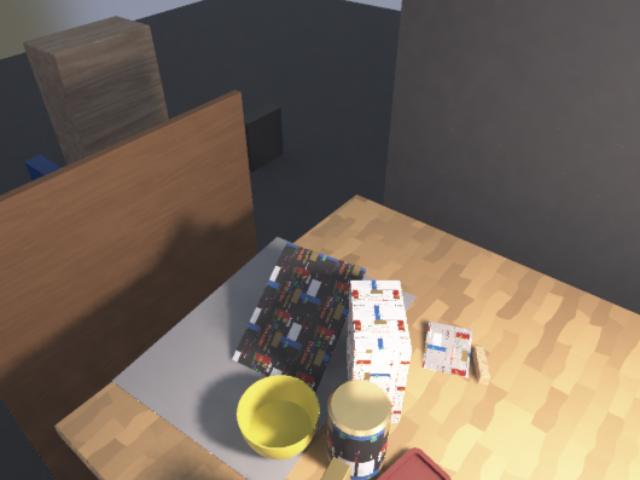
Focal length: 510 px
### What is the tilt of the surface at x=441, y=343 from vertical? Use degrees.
~77°.

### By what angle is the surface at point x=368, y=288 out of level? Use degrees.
~0°.

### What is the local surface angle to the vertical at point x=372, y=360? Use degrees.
~0°.

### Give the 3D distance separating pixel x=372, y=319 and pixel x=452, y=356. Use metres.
~0.210 m.

